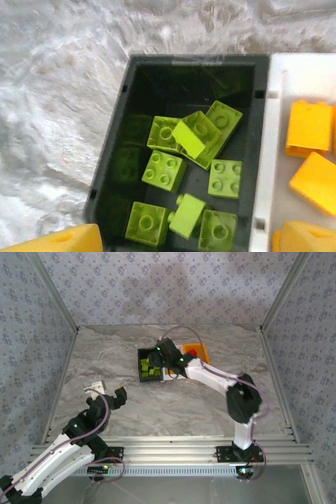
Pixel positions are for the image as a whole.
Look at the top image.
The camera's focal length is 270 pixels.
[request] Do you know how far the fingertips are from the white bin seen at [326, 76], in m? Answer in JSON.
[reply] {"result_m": 0.164}
